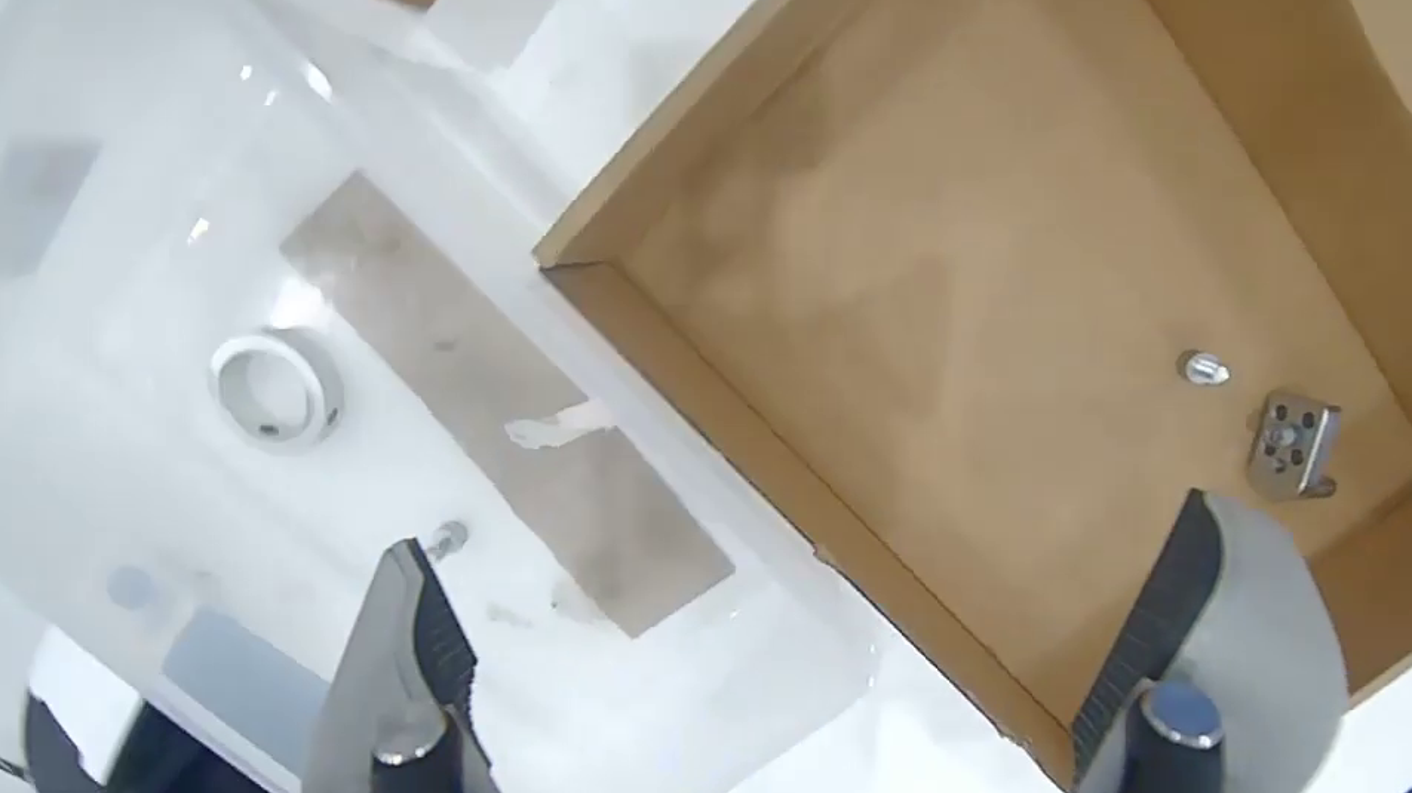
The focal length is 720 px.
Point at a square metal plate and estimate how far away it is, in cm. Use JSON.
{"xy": [1297, 445], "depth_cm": 27.9}
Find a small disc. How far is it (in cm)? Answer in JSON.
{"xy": [128, 589], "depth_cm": 23.9}
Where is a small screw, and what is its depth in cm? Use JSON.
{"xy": [447, 534], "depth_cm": 30.9}
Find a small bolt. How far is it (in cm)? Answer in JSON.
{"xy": [1208, 369], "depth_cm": 28.1}
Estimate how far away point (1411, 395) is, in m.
0.285
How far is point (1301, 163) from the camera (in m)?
0.243
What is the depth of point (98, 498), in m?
0.249
